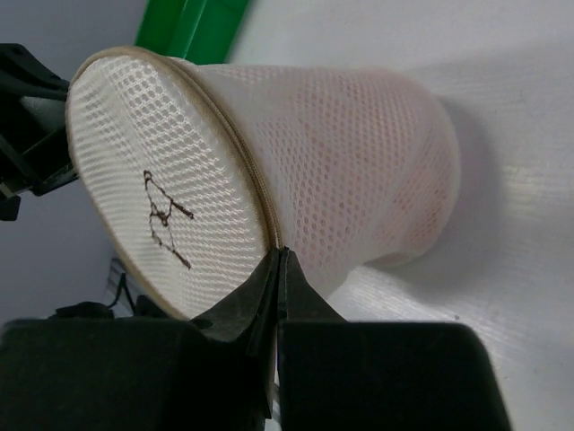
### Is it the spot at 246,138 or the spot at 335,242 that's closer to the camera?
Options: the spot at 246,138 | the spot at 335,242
the spot at 246,138

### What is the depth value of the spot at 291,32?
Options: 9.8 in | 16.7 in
16.7 in

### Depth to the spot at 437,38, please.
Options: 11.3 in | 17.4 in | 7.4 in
11.3 in

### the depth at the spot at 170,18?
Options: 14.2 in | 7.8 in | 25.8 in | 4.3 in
25.8 in

